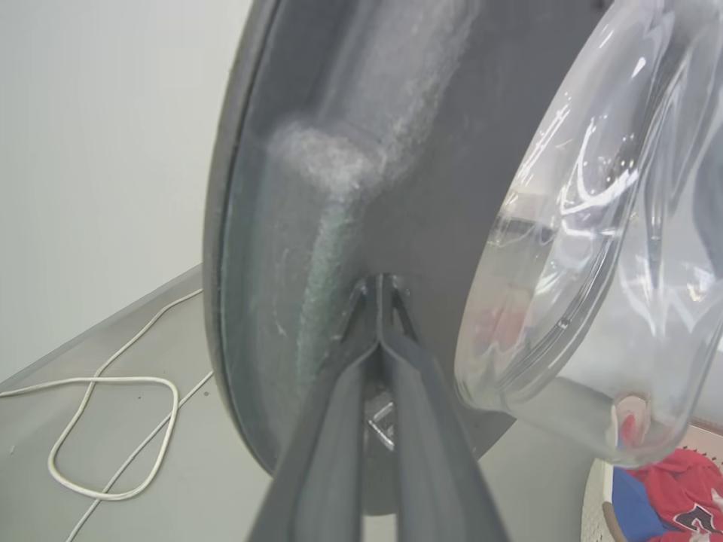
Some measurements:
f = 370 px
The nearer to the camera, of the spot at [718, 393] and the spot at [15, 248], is the spot at [718, 393].
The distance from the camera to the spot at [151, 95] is 27.8 inches.
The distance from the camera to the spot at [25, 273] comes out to 27.6 inches.
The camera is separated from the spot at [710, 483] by 18.0 inches.
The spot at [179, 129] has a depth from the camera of 30.3 inches.
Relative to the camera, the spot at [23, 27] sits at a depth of 21.5 inches.
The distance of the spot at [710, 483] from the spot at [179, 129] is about 42.5 inches.
